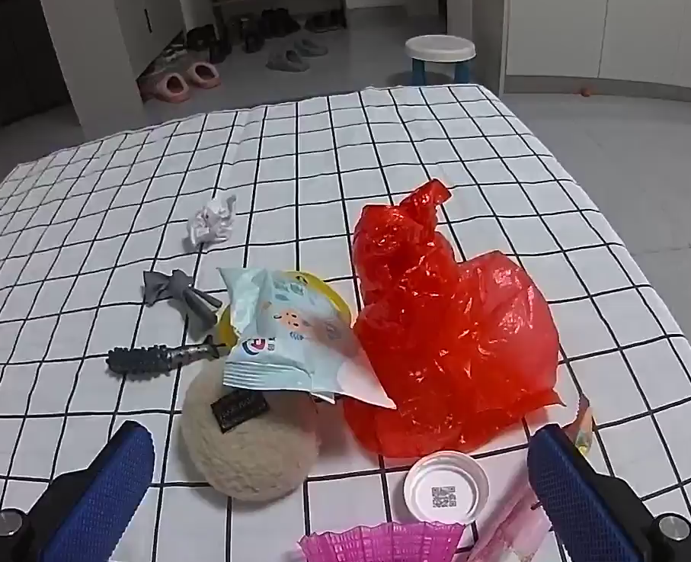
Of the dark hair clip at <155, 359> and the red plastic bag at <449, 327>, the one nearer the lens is the red plastic bag.
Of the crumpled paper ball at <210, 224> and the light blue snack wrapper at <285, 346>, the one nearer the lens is the light blue snack wrapper.
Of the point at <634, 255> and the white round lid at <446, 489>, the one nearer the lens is the white round lid at <446, 489>.
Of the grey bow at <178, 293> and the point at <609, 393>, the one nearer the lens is the point at <609, 393>.
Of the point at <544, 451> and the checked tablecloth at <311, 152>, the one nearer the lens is the point at <544, 451>.
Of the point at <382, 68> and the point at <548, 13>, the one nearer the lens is the point at <548, 13>.
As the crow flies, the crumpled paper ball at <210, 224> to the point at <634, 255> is 98.2 cm.
